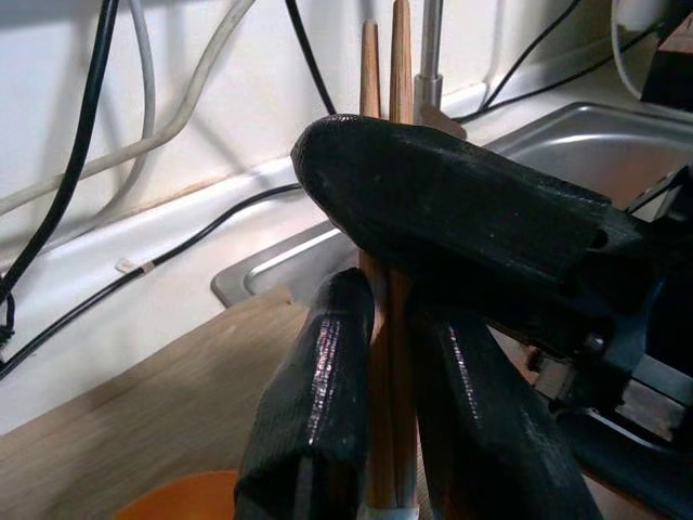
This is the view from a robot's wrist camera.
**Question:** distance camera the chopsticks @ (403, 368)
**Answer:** 9.4 cm

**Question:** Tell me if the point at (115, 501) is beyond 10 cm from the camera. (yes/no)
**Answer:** Yes

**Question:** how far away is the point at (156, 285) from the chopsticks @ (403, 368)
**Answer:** 29.3 cm

